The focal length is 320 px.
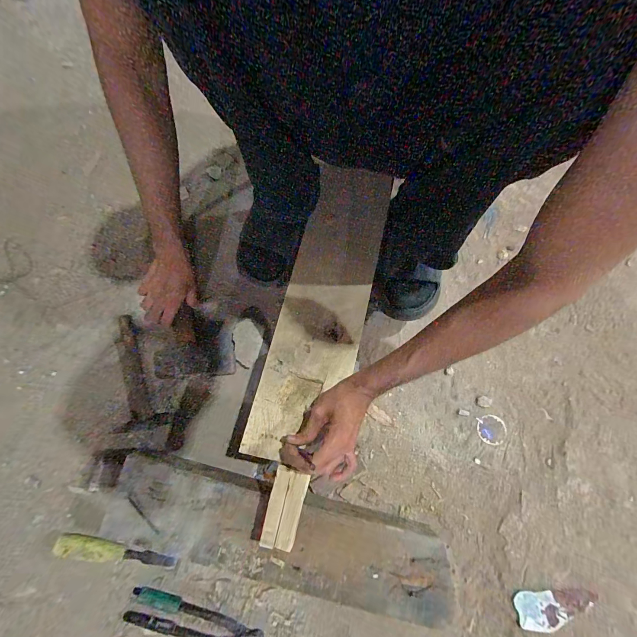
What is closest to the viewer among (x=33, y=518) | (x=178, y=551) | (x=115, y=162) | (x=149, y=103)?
(x=149, y=103)

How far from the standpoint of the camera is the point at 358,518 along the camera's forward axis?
49.7 centimetres

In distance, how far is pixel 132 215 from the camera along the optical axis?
703 mm

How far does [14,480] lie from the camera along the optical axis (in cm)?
53.8

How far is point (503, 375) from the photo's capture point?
63.7 centimetres

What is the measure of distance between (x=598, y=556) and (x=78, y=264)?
1.095 m

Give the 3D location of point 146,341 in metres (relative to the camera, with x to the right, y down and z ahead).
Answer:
(-0.328, 0.043, 0.608)

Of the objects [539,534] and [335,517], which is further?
[539,534]

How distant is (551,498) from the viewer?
0.566m

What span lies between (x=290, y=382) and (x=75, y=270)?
0.503m

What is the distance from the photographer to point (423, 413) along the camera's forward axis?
0.609 m

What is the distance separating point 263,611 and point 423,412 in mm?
418

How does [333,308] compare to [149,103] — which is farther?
[333,308]

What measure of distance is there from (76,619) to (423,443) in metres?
0.623

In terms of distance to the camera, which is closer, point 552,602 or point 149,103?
point 149,103

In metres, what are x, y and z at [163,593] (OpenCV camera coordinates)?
(-0.246, 0.435, 0.505)

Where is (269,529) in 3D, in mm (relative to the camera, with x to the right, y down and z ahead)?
(-66, 283, 428)

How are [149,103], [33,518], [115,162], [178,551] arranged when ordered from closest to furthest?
[149,103] < [178,551] < [33,518] < [115,162]

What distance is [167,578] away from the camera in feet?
1.673

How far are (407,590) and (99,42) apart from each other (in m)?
0.767

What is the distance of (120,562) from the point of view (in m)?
0.505

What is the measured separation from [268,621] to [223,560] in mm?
145

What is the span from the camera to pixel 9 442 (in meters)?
0.556
